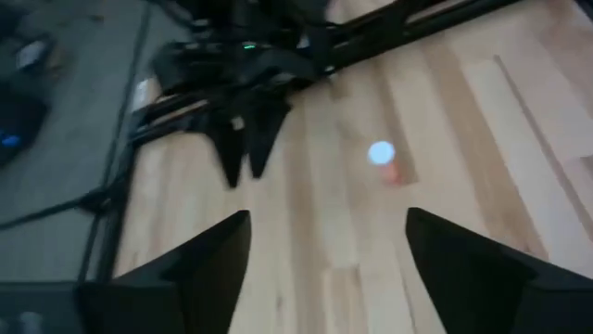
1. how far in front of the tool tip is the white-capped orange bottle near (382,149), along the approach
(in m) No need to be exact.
0.21 meters.
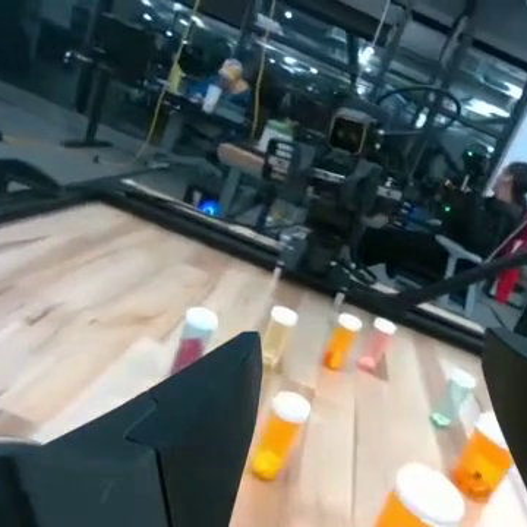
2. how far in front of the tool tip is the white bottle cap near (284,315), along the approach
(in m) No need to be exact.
0.33 meters.
